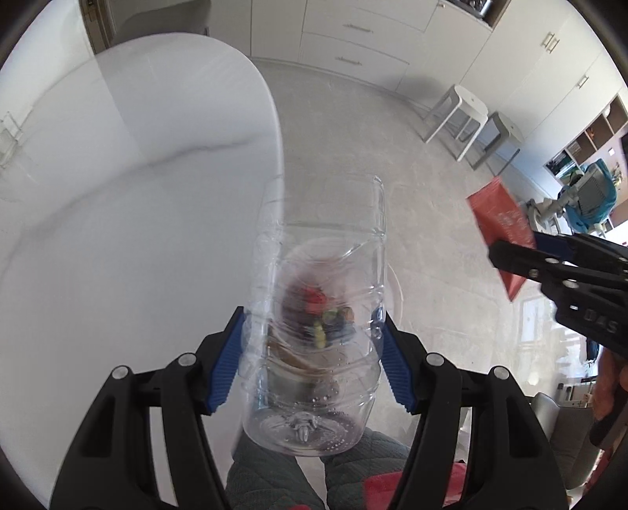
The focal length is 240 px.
- distance camera to the point at <354, 94> (centimetres): 134.8
- estimated 3D distance, the point at <378, 154> to the point at <199, 113> (centimetres): 116.2
- estimated depth of the point at <378, 154> (centimetres): 119.2
